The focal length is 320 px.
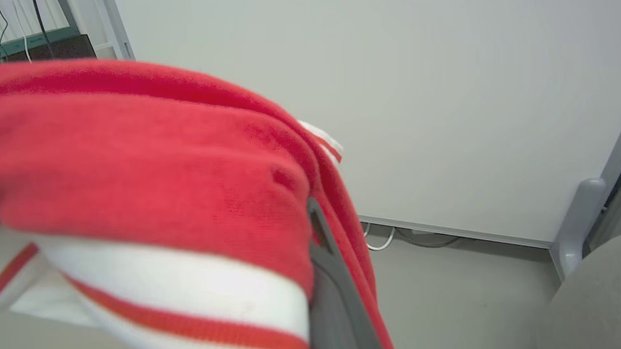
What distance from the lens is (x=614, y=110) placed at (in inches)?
19.25

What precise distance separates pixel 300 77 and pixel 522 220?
533 millimetres

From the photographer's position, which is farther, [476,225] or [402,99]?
[476,225]

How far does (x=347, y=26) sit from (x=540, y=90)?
327 mm

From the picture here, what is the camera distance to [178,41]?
66.5 cm

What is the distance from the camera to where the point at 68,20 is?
1.72 m

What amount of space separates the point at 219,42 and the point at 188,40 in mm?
76

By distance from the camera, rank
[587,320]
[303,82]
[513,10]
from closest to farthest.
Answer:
[587,320] → [513,10] → [303,82]

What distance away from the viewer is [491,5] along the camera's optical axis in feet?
1.54

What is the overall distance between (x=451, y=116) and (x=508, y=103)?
0.09 meters

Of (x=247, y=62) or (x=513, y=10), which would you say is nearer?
(x=513, y=10)

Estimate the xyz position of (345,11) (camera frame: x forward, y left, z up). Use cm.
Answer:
(53.6, -5.7, 27.4)

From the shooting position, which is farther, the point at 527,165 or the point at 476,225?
the point at 476,225

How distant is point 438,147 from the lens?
0.61m

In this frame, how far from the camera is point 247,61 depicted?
0.64m

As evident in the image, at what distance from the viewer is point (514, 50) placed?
49.1cm

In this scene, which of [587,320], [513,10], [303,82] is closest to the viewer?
[587,320]

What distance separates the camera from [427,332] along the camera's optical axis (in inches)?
23.04

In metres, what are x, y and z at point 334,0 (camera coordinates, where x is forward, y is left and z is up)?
(0.532, -0.038, 0.289)

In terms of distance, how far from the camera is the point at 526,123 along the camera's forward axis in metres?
0.54

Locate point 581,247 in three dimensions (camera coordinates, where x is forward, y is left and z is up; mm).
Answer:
(615, -535, -144)

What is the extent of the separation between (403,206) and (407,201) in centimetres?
2.0

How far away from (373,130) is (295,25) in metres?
0.24
